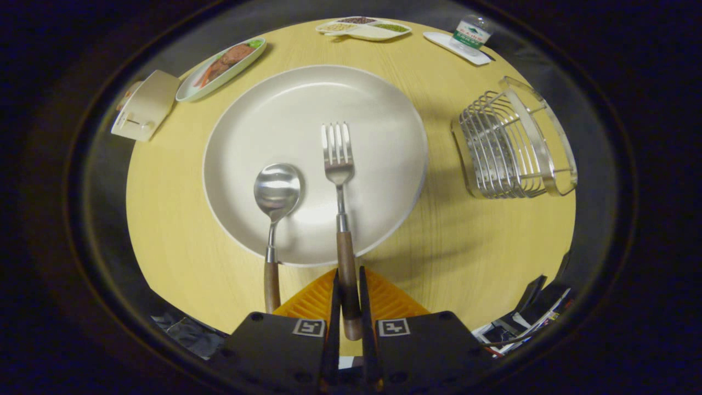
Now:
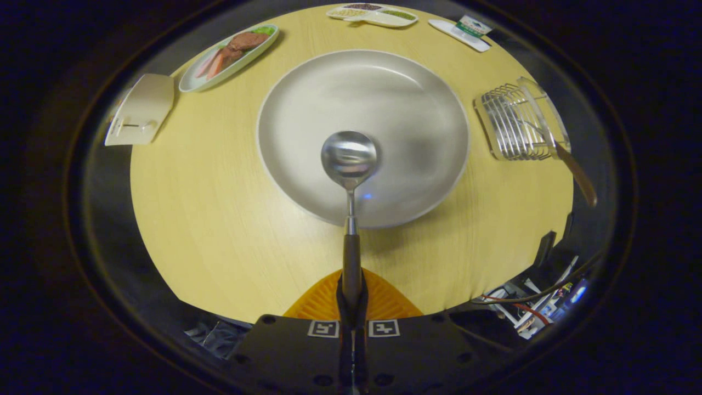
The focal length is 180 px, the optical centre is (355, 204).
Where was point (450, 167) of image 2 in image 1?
[397, 202]
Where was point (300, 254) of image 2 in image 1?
[238, 271]
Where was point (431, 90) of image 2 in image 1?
[393, 111]
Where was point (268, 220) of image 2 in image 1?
[215, 233]
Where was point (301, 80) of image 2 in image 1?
[262, 99]
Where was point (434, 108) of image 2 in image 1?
[393, 130]
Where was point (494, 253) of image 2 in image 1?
[459, 304]
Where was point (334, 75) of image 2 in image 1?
[294, 94]
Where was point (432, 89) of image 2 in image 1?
[394, 109]
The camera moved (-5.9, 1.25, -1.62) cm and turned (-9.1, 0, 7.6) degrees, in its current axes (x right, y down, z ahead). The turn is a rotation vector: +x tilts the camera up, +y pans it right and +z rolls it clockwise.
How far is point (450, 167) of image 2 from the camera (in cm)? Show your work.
In image 1: (397, 202)
Lens distortion: too large to triangulate
Depth ≈ 14.9 cm
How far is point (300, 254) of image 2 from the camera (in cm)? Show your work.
In image 1: (238, 271)
Lens distortion: too large to triangulate
Depth ≈ 18.5 cm
